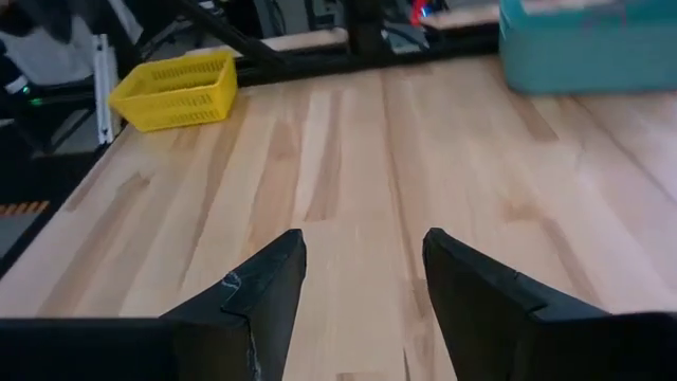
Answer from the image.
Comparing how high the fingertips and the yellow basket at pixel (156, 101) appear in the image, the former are lower.
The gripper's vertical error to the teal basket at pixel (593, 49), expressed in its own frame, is 6.5 centimetres up.
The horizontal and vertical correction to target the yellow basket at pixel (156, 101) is 24.2 centimetres to the left and 0.5 centimetres up.
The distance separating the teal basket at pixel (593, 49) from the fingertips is 37.5 centimetres.
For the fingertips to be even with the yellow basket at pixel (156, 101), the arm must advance 35.2 centimetres.
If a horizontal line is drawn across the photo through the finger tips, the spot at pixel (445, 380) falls below it.
